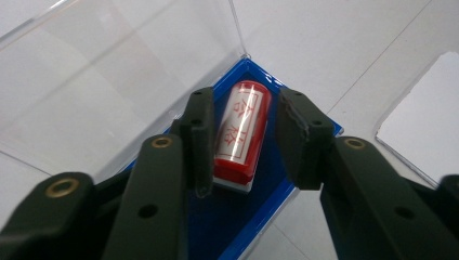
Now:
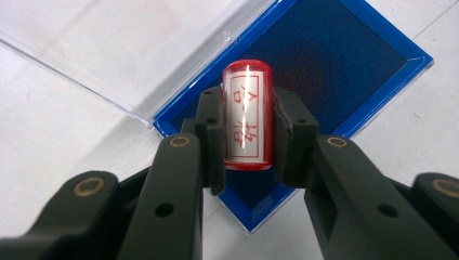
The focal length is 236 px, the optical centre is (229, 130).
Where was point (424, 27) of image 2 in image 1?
[335, 103]
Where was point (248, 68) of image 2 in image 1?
moved
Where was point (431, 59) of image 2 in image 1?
[340, 127]
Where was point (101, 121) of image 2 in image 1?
hidden
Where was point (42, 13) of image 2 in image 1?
[5, 99]
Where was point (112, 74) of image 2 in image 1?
[66, 151]
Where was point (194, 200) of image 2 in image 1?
on the gripper
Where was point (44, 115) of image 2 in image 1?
out of view
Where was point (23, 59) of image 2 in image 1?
out of view
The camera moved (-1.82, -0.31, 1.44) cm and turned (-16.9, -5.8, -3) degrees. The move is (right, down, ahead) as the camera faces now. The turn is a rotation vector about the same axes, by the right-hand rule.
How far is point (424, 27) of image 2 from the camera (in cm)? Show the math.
Match in image 1: (335, 103)
Lens distortion: small
Without the rotation = (335, 103) rotated by (16.9, 5.8, 3) degrees = (379, 31)
Shift in x = 379 − 424 = -45 px
Pixels from centre = 379 − 229 = 150 px
Depth = (focal length × move right − pixels from centre × move ahead) ÷ shift = (236 × (-1.82) − 150 × 1.44) ÷ (-45) = (-429.52 − 216) ÷ (-45) = -645.52 ÷ (-45) = 14.3 cm
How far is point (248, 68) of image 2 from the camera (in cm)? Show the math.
Match in image 1: it moved, so can't triangulate
Estimated depth ≈ 10.2 cm
